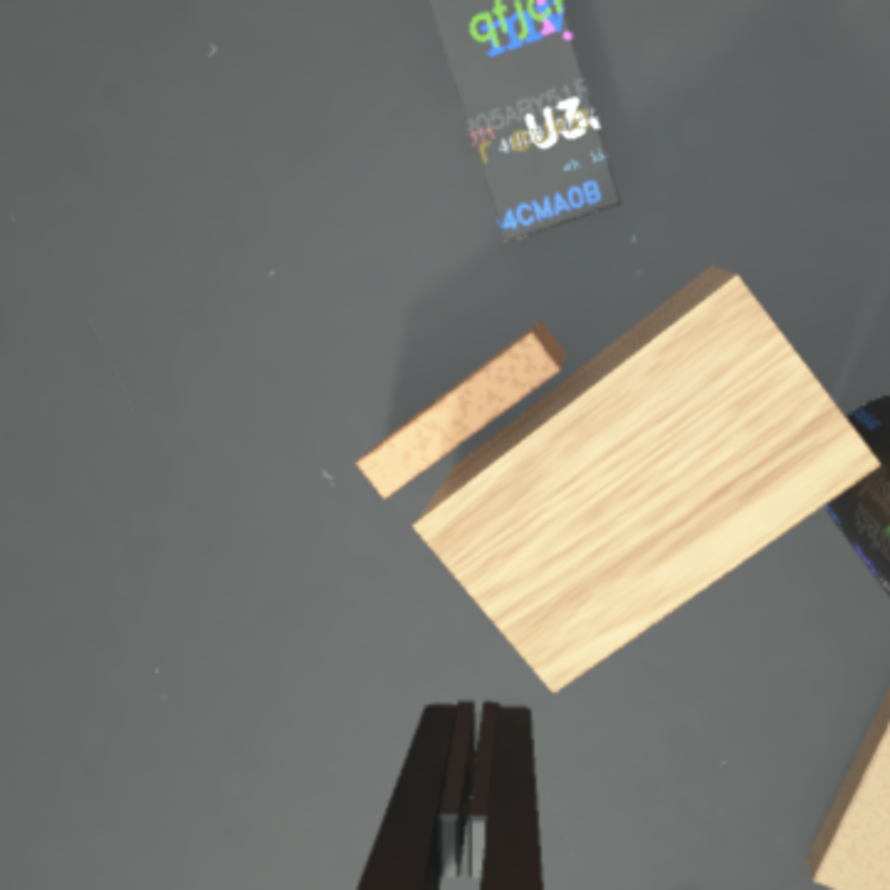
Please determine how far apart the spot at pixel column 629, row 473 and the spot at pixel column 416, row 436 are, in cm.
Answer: about 7.1cm
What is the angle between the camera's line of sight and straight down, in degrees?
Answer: about 16 degrees
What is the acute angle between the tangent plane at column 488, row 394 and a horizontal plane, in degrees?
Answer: about 0 degrees
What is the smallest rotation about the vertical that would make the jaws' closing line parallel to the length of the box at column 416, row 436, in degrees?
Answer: about 38 degrees
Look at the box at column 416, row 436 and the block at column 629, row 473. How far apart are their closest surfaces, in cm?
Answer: about 0.6cm
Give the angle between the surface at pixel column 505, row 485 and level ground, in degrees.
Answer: about 0 degrees
